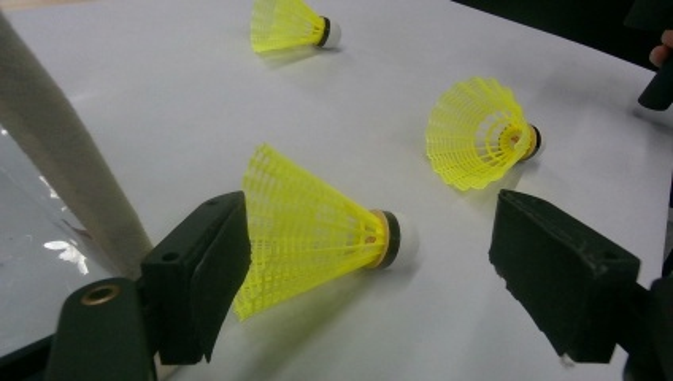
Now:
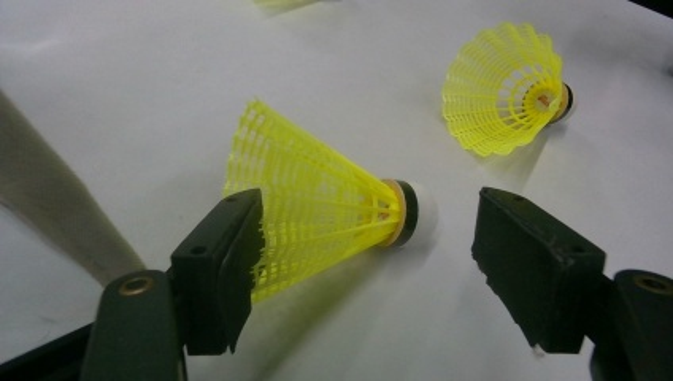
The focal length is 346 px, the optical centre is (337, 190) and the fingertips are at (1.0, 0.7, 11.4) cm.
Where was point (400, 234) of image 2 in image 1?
[385, 257]
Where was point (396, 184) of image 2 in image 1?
[381, 214]
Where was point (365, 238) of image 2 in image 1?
[353, 260]
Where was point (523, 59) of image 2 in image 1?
[493, 106]
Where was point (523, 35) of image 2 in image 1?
[490, 86]
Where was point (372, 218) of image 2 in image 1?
[360, 240]
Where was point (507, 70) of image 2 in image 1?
[481, 115]
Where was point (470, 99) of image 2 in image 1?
[451, 140]
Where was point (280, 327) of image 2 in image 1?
[273, 342]
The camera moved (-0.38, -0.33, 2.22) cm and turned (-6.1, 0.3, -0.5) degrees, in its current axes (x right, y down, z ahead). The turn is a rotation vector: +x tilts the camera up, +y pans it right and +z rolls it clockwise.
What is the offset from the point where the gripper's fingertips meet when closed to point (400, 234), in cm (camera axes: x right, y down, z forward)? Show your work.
In image 1: (385, 257)
Lens distortion: small
With the camera's turn undone = (385, 257) rotated by (6.1, -0.3, 0.5) degrees = (382, 220)
Disparity in x = 382 - 400 = -18 px
Pixels from centre = 382 - 337 = 45 px
Depth = (focal length × move right - pixels from centre × move ahead) / disparity = (346 × (-0.38) - 45 × 2.22) / (-18) = (-131.48 - 99.9) / (-18) = -231.38 / (-18) = 12.9 cm
Right of the camera = (x - centre x) × depth / focal length = (400 - 337) × 12.9 / 346 = 2.3 cm
Down from the camera = (y - centre y) × depth / focal length = (234 - 190) × 12.9 / 346 = 1.6 cm
Offset = (right, down, depth) - fingertips = (2.3, 1.6, 12.9) - (1.0, 0.7, 11.4) = (1.3, 0.9, 1.5) cm
Would closing now pinch that exact spot? maybe
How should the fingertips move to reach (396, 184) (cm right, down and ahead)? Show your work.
In image 1: (381, 214)
Lens distortion: small
With the camera's turn undone = (381, 214) rotated by (6.1, -0.3, 0.5) degrees = (379, 177)
Disparity in x = 379 - 396 = -17 px
Pixels from centre = 379 - 337 = 42 px
Depth = (focal length × move right - pixels from centre × move ahead) / disparity = (346 × (-0.38) - 42 × 2.22) / (-17) = (-131.48 - 93.24) / (-17) = -224.72 / (-17) = 13.2 cm
Right of the camera = (x - centre x) × depth / focal length = (396 - 337) × 13.2 / 346 = 2.3 cm
Down from the camera = (y - centre y) × depth / focal length = (184 - 190) × 13.2 / 346 = -0.2 cm
Offset = (right, down, depth) - fingertips = (2.3, -0.2, 13.2) - (1.0, 0.7, 11.4) = (1.3, -0.9, 1.8) cm
Would closing now pinch that exact spot? no
